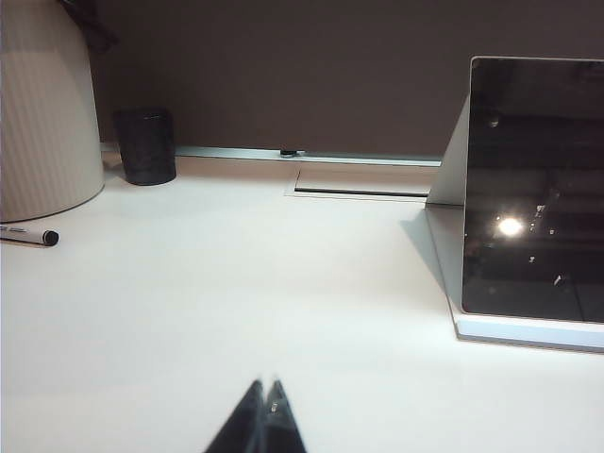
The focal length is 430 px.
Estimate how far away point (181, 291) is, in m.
0.405
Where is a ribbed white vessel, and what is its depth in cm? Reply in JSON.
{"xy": [41, 105], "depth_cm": 48.3}
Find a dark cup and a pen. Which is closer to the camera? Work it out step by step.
Dark cup: at (146, 145), depth ≈ 61.5 cm
Pen: at (31, 238), depth ≈ 47.1 cm
Compare the depths: 47.1 < 61.5
Closer to the camera: pen
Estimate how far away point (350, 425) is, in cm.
27.7
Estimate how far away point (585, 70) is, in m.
0.374
